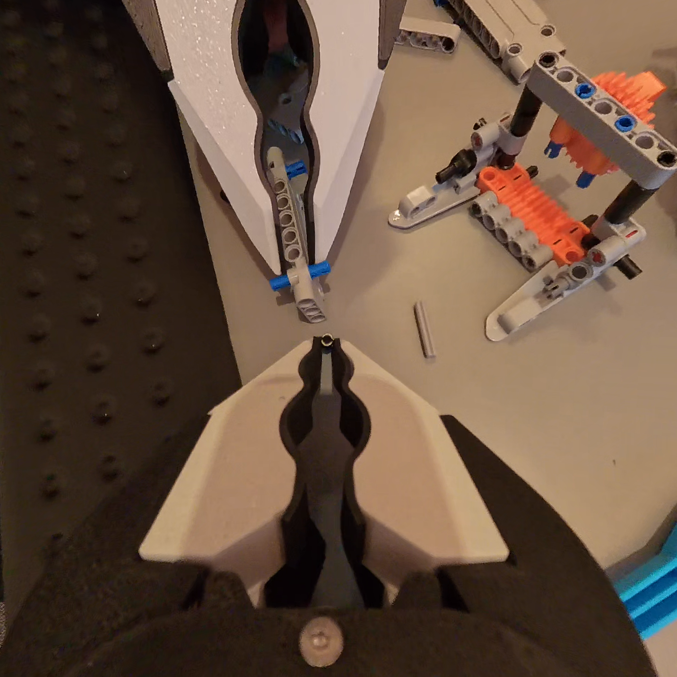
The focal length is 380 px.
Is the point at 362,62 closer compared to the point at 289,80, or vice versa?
the point at 362,62

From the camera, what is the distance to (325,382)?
0.507 feet

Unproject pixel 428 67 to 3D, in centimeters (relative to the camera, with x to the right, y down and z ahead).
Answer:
(4.4, -13.1, 20.6)

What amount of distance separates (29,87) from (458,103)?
218 mm

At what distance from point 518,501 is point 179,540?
0.063 metres

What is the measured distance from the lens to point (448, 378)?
0.150 meters

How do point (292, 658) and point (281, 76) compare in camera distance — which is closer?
point (292, 658)

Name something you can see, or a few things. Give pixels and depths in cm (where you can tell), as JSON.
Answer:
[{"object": "small black pin", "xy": [327, 342]}, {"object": "dark studded mat", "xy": [83, 268], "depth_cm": 16.5}, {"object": "loose grey axle", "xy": [423, 328], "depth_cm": 15.4}, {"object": "beam", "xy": [290, 219]}]

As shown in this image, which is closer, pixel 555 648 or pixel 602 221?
pixel 555 648

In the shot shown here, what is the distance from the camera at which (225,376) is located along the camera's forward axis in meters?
0.149

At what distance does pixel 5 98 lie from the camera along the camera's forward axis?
208 mm

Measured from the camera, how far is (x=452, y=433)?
88 mm

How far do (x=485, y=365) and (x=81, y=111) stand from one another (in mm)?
225

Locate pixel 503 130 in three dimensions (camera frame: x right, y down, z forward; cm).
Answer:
(6.3, -7.7, 15.7)

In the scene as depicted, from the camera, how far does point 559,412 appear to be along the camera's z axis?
0.461 feet

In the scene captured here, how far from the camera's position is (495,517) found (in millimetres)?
68

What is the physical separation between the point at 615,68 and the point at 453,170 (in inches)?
3.82

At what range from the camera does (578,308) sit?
154 mm
